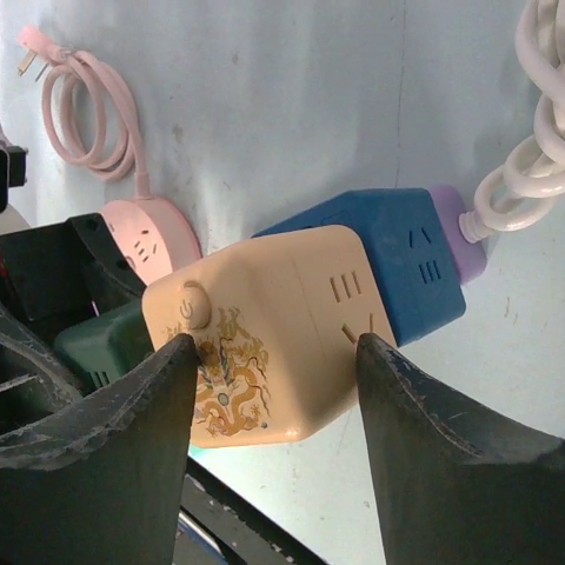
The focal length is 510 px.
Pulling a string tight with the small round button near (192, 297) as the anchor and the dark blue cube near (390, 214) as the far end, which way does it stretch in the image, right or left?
right

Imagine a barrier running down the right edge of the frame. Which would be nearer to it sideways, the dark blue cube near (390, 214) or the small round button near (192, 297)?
the dark blue cube

